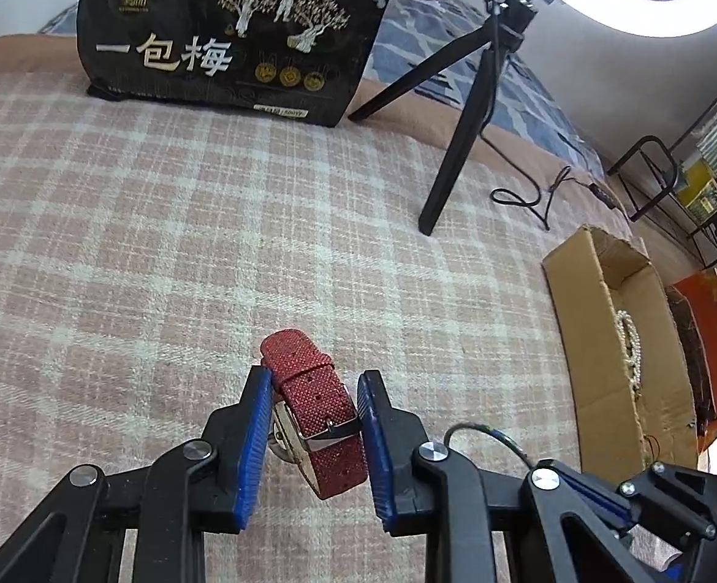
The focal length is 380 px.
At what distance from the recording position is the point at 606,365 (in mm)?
249

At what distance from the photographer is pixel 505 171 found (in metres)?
0.403

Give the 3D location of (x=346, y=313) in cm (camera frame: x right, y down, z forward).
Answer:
(-0.7, 1.3, 23.2)

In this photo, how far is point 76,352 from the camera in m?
0.153

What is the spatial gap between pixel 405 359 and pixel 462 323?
6.0 centimetres

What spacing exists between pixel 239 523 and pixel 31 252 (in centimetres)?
20.6

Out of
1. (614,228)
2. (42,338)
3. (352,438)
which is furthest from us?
(614,228)

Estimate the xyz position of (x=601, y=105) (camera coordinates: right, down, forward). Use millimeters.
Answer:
(1319, -949, 1514)

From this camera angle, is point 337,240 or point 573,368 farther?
point 573,368

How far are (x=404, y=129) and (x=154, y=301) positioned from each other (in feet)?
0.958

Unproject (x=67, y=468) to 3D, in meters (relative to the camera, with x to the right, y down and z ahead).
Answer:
(-0.135, 0.087, 0.126)

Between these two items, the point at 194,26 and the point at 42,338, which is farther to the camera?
the point at 194,26

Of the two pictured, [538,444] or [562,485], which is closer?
[562,485]

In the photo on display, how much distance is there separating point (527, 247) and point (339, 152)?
0.204 meters

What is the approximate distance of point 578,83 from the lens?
55.89 inches

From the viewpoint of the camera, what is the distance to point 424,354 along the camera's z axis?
241 millimetres

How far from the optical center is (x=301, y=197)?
26.2 centimetres

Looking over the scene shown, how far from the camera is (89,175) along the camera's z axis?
7.82 inches

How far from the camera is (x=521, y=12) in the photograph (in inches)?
7.81

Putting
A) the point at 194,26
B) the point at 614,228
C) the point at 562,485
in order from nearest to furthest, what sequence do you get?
the point at 562,485, the point at 194,26, the point at 614,228

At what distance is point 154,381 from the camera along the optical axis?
0.166 meters

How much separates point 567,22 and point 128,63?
1754mm

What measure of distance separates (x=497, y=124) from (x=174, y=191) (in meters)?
0.479
